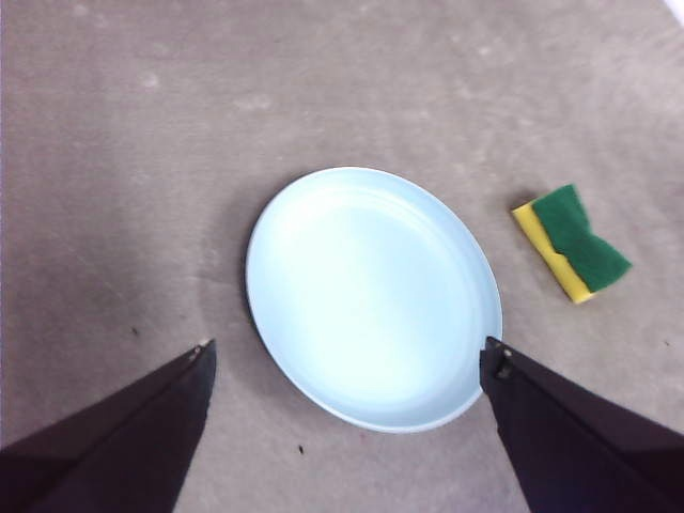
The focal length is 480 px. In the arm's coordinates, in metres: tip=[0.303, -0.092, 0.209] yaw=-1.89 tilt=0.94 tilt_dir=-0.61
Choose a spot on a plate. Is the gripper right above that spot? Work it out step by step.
Plate: pixel (374, 294)
Going straight down, the gripper lands at: (227, 469)
Error right in the image ≈ 0.093 m
Error up in the image ≈ 0.123 m
Image right, in the arm's axes = (cos(yaw), sin(yaw)) = (cos(-1.89), sin(-1.89)) = (-0.314, -0.949)
Image up, in the arm's axes = (-sin(yaw), cos(yaw)) = (0.949, -0.314)
Move = error right · image right + error up · image up = 0.093 · (-0.314, -0.949) + 0.123 · (0.949, -0.314) = (0.088, -0.127) m
New position = tip + move = (0.303, -0.092) + (0.088, -0.127) = (0.391, -0.219) m
Distance to move = √(0.088² + (-0.127)²) = 0.155 m
Lined up (within 0.02 m)? 0.155 ≥ 0.02, so no
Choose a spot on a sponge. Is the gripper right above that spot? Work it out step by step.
Sponge: pixel (585, 264)
Going straight down, the gripper lands at: (227, 469)
Error right in the image ≈ 0.289 m
Error up in the image ≈ 0.176 m
Image right, in the arm's axes = (cos(yaw), sin(yaw)) = (cos(-1.89), sin(-1.89)) = (-0.314, -0.949)
Image up, in the arm's axes = (-sin(yaw), cos(yaw)) = (0.949, -0.314)
Move = error right · image right + error up · image up = 0.289 · (-0.314, -0.949) + 0.176 · (0.949, -0.314) = (0.076, -0.330) m
New position = tip + move = (0.303, -0.092) + (0.076, -0.330) = (0.379, -0.422) m
Distance to move = √(0.076² + (-0.330)²) = 0.339 m
Lined up (within 0.02 m)? 0.339 ≥ 0.02, so no
